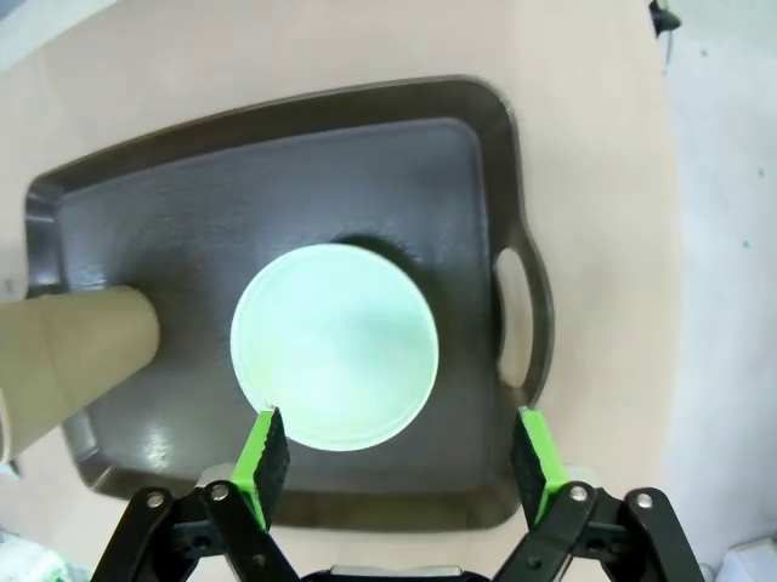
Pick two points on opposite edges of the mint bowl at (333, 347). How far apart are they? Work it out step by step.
Physical size ≈ 11.2 cm
Opposite edges: (255, 278), (417, 413)
Size in pixels = √((417 - 255)² + (413 - 278)²) = 211 px
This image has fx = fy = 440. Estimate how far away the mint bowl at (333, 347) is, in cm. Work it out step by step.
Distance from the camera = focal length · physical size / size in pixels = 440 · 11.2 / 211 = 23.4 cm
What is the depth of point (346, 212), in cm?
27.4
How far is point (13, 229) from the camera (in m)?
0.317
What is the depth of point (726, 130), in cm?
99.9
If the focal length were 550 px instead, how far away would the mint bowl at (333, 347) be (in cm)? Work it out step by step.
Distance from the camera = focal length · physical size / size in pixels = 550 · 11.2 / 211 = 29.2 cm
